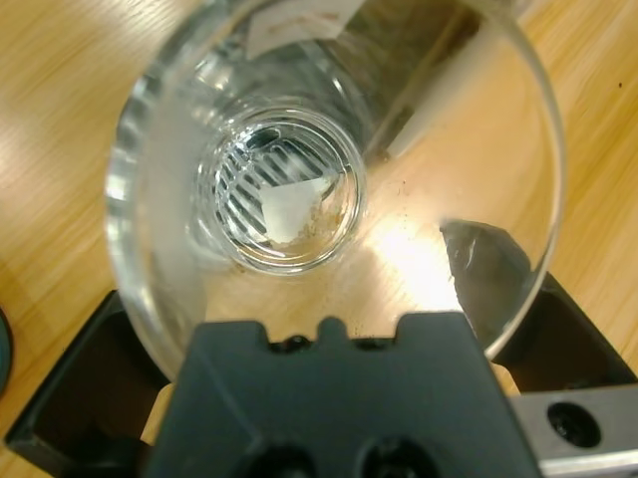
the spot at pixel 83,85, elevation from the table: 0 inches
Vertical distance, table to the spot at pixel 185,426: 4 inches
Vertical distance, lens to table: 6 inches
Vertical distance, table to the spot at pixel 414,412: 4 inches
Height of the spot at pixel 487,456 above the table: 4 inches
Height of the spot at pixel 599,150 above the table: 0 inches
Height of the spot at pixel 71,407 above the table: 3 inches
